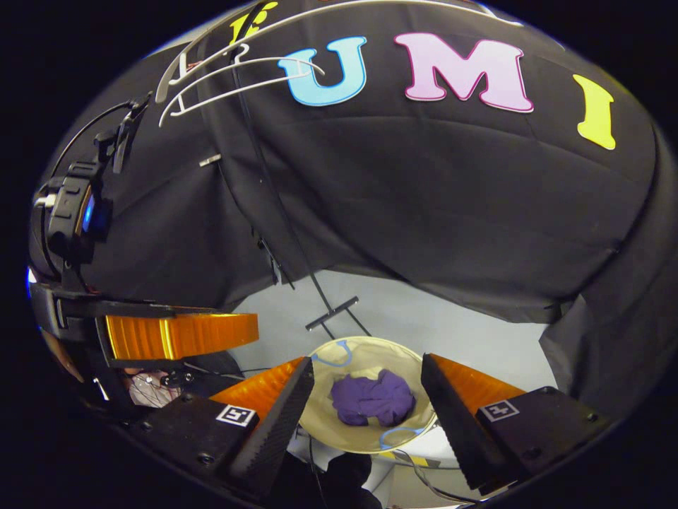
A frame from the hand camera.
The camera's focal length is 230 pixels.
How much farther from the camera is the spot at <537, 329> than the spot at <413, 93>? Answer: The depth of the spot at <537, 329> minus the depth of the spot at <413, 93> comes out to 15.1 cm.
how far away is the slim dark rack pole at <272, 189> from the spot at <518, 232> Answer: The spot at <518, 232> and the slim dark rack pole at <272, 189> are 74.2 cm apart.
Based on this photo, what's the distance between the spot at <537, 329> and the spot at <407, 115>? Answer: The spot at <407, 115> lies at a distance from the spot at <537, 329> of about 95.0 cm.
